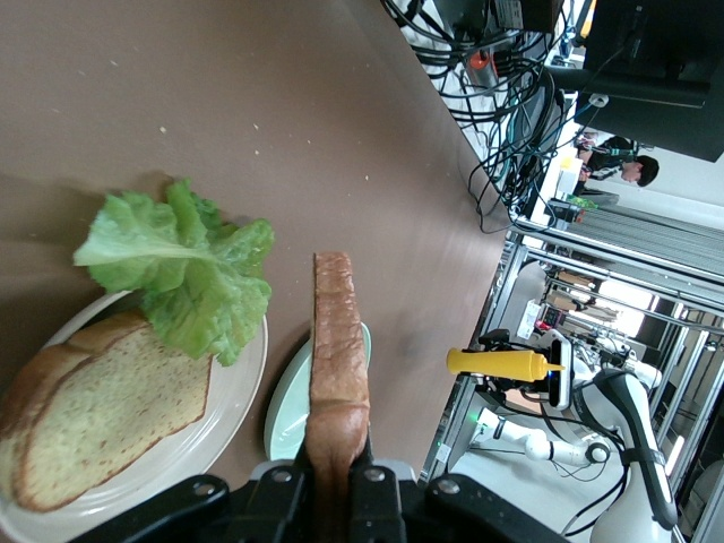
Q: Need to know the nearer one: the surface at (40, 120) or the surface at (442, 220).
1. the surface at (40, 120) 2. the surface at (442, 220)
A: 1.
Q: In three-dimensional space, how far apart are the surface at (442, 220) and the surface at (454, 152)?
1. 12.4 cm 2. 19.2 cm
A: 1.
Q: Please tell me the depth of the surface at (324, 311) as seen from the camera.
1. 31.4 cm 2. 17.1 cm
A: 2.
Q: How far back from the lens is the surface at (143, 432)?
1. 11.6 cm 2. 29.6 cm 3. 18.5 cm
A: 2.
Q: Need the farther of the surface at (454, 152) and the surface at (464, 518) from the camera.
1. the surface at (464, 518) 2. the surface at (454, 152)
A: 2.
